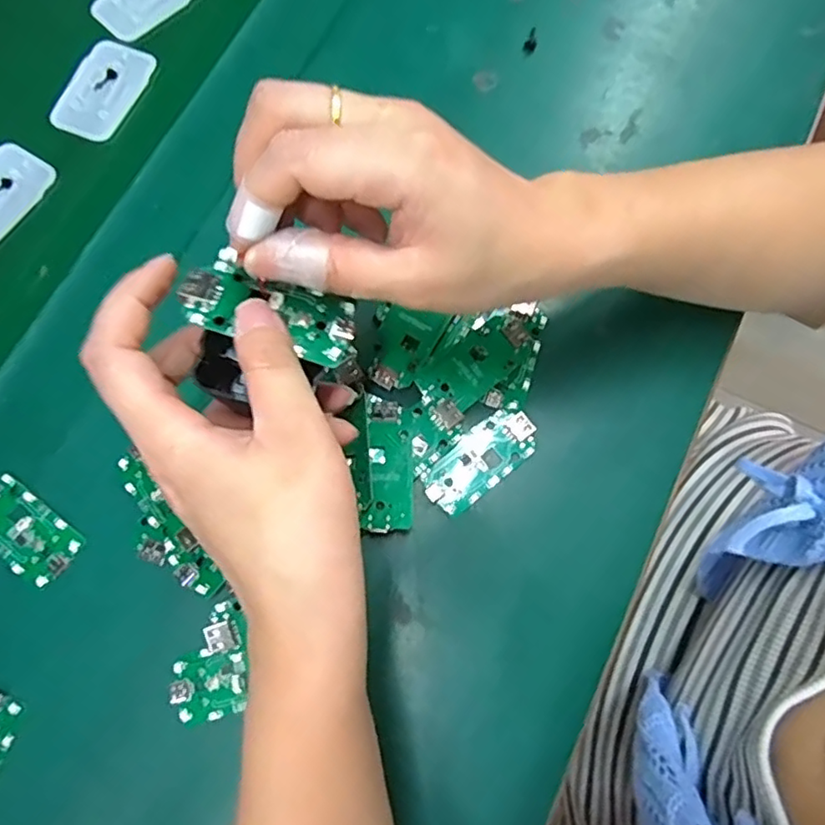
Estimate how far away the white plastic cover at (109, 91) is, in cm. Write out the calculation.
Endpoints: (130, 47), (76, 135)
Real size ≈ 6.5 cm
Size in the image = √((130 - 76)² + (135 - 47)²) = 103 px
Focal length ≈ 600 px
Distance = focal length × real size / size in the image = 600 × 6.5 / 103 = 37.9 cm
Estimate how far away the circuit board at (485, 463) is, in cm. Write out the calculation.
Endpoints: (429, 501), (529, 419)
Real size ≈ 6.6 cm
Size in the image = √((529 - 429)² + (501 - 419)²) = 129 px
Distance = focal length × real size / size in the image = 600 × 6.6 / 129 = 30.7 cm
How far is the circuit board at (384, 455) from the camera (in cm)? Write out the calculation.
Endpoints: (391, 401), (387, 533)
Real size ≈ 6.5 cm
Size in the image = √((391 - 387)² + (533 - 401)²) = 132 px
Distance = focal length × real size / size in the image = 600 × 6.5 / 132 = 29.5 cm
